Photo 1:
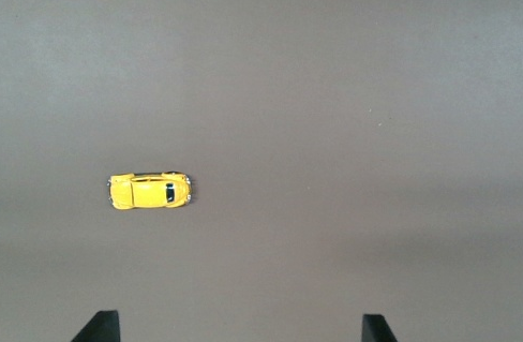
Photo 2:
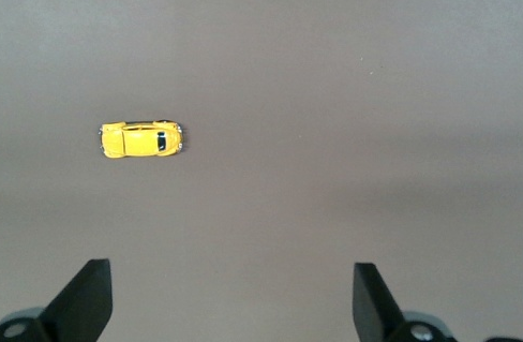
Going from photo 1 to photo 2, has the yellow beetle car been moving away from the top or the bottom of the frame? the bottom
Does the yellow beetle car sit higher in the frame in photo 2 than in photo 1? yes
